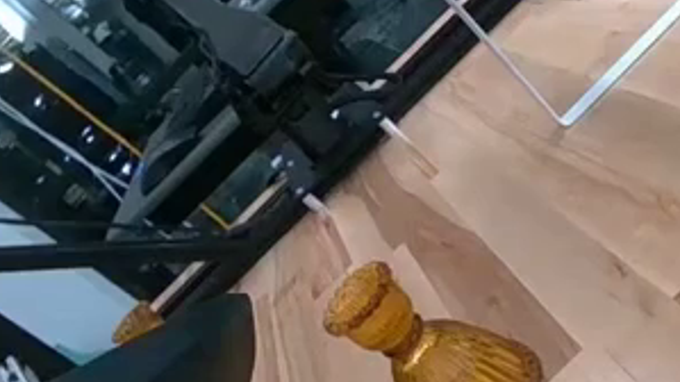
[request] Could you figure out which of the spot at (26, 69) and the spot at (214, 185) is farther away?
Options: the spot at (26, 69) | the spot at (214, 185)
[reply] the spot at (26, 69)
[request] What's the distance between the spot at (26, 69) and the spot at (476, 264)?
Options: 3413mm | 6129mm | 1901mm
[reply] 3413mm
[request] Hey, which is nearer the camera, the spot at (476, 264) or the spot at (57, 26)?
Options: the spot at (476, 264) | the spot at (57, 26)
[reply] the spot at (476, 264)
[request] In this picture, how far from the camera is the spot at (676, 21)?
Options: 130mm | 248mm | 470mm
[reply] 470mm
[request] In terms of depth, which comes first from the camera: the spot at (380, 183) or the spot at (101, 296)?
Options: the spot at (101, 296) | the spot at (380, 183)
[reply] the spot at (380, 183)
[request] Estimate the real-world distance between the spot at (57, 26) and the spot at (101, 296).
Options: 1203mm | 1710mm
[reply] 1203mm
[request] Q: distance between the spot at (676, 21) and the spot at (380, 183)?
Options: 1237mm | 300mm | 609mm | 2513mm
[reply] 300mm
